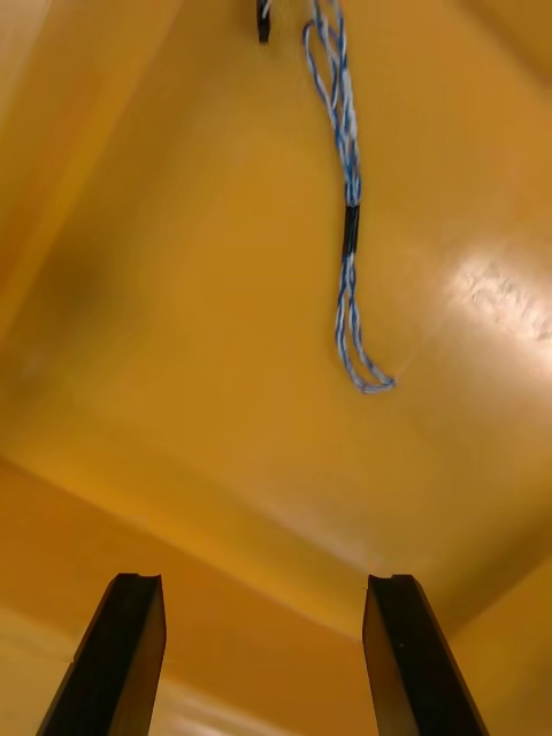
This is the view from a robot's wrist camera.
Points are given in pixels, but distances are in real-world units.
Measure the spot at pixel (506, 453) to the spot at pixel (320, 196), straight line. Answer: Approx. 155mm
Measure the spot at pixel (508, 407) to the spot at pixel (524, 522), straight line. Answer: Approx. 71mm
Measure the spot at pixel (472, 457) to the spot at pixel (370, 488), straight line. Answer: Approx. 52mm
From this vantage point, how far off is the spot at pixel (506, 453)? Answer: Approx. 225mm
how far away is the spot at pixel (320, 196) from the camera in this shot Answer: Approx. 180mm
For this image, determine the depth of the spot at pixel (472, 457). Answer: Approx. 225mm
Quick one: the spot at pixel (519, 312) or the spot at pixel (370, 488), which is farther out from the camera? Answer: The spot at pixel (370, 488)
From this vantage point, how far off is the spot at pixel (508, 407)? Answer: Approx. 215mm
